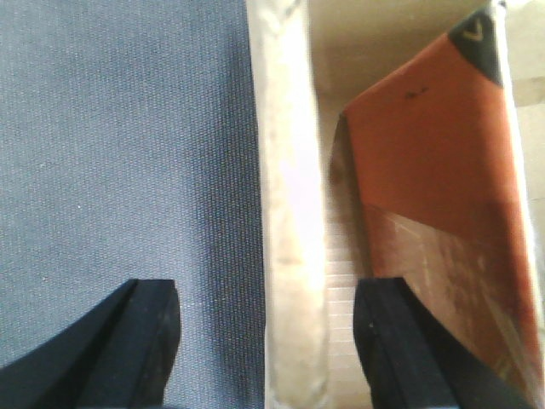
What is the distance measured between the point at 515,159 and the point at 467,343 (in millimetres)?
68

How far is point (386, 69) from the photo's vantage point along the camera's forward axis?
10.22 inches

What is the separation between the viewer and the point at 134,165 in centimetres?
26.9

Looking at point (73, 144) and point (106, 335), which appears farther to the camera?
point (73, 144)

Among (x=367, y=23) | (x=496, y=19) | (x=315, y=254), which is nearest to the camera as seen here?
(x=315, y=254)

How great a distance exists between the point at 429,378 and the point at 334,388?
0.19 meters

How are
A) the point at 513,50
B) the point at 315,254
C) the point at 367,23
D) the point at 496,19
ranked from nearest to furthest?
the point at 315,254, the point at 496,19, the point at 513,50, the point at 367,23

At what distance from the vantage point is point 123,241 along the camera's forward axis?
10.54 inches

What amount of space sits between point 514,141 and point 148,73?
0.22 metres

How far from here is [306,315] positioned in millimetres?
77

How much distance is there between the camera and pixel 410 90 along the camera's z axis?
0.15 metres

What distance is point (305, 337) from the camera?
7.8 cm

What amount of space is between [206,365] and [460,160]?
20.8cm

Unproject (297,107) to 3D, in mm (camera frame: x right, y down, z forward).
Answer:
(6, -14, 74)

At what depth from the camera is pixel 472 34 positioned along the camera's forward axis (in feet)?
0.34

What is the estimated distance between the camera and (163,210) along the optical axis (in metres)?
0.27

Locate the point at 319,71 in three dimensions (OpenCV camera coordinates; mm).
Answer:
(35, -71, 258)

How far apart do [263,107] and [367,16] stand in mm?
211

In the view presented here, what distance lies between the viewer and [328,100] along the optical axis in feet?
0.85

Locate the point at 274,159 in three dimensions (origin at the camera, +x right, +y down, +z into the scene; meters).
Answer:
(0.002, -0.005, 0.075)

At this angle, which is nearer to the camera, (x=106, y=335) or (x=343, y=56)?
(x=106, y=335)

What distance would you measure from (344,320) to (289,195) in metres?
0.20

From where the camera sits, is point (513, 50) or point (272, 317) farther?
point (513, 50)
